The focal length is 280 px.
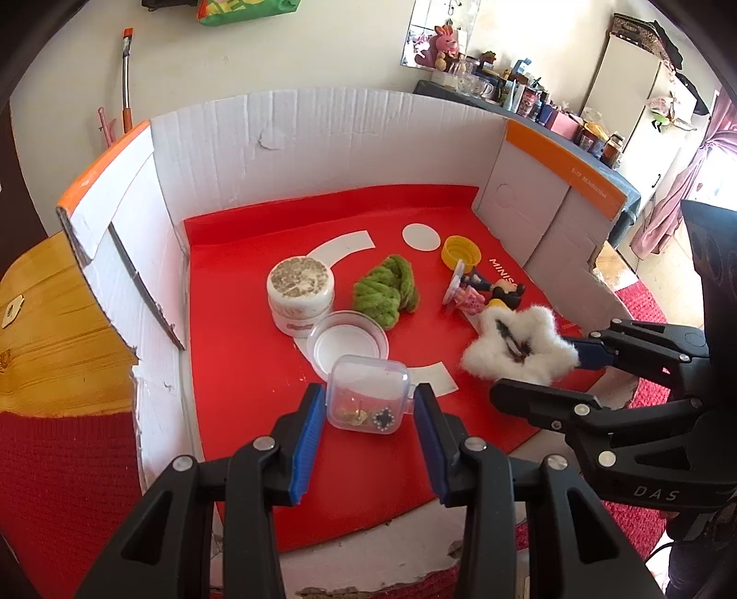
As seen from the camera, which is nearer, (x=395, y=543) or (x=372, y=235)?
(x=395, y=543)

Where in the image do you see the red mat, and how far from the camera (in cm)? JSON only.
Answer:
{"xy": [249, 369], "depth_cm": 13.6}

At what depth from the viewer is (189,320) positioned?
0.480ft

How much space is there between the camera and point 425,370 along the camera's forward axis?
0.15 metres

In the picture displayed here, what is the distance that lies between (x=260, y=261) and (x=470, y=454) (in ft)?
0.56

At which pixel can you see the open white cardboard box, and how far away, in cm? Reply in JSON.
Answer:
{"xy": [323, 138], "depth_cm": 16.1}

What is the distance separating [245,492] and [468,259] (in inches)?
7.75

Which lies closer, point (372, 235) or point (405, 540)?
point (405, 540)

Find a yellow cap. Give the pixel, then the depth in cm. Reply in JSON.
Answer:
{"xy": [461, 251], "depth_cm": 20.1}

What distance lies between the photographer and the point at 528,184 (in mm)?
192

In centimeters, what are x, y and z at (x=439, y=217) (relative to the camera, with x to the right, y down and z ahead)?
(6.4, -9.2, 23.7)

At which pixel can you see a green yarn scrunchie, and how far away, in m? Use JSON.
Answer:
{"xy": [387, 295], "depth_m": 0.156}

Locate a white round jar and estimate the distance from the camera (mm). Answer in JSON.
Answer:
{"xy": [301, 295], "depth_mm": 130}

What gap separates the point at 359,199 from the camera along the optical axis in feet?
0.68

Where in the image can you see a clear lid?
(348, 343)

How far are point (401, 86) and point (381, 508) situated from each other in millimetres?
1321

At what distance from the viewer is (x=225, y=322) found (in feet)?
0.49

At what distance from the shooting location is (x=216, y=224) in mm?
170

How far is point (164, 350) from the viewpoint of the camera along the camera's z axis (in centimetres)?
11.5

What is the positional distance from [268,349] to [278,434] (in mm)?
69

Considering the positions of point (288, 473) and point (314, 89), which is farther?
point (314, 89)

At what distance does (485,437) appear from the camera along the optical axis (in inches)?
5.06

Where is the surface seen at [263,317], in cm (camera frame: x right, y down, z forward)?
(-6.1, -0.1, 15.5)
